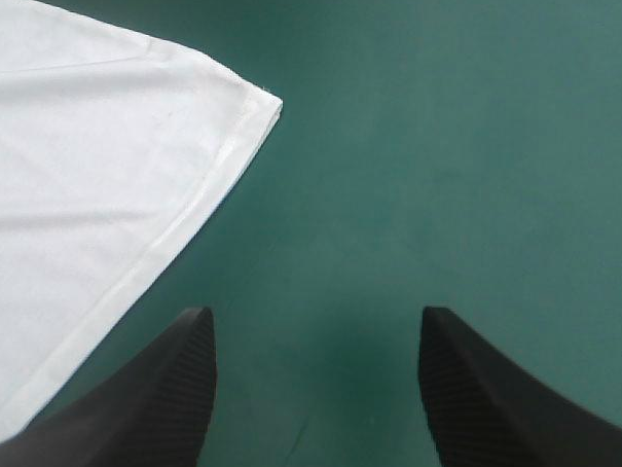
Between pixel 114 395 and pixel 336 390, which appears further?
pixel 336 390

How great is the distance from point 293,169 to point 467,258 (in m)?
0.119

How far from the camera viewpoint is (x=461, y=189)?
30.9cm

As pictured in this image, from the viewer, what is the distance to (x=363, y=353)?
0.971ft

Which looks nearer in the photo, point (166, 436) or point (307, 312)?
point (166, 436)

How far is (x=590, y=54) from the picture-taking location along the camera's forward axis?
1.049 ft

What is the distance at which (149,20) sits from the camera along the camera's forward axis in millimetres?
352

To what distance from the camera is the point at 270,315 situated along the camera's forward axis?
0.999ft

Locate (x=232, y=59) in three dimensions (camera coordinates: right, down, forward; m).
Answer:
(-0.053, -0.118, 0.340)

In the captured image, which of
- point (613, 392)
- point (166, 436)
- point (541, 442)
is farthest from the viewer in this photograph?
point (613, 392)

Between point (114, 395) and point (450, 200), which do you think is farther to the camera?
point (450, 200)

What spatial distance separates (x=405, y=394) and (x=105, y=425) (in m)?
0.240

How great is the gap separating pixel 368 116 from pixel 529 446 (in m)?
0.276

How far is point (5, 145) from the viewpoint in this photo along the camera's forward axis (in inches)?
13.44

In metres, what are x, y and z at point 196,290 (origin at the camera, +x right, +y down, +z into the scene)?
(-0.070, 0.035, 0.311)

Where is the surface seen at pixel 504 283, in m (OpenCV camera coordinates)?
(0.111, 0.029, 0.297)

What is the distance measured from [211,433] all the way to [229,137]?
17.9 centimetres

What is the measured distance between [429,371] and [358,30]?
0.279 metres

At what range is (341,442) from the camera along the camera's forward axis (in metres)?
0.288

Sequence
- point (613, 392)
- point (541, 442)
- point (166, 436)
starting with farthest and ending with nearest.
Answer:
point (613, 392) → point (166, 436) → point (541, 442)

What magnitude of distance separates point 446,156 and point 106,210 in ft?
0.715

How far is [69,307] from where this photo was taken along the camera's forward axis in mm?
316

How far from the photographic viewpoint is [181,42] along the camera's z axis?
0.346m
